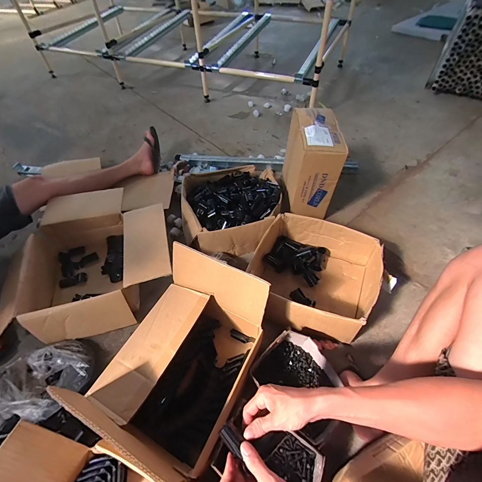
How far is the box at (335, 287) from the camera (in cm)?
81.0
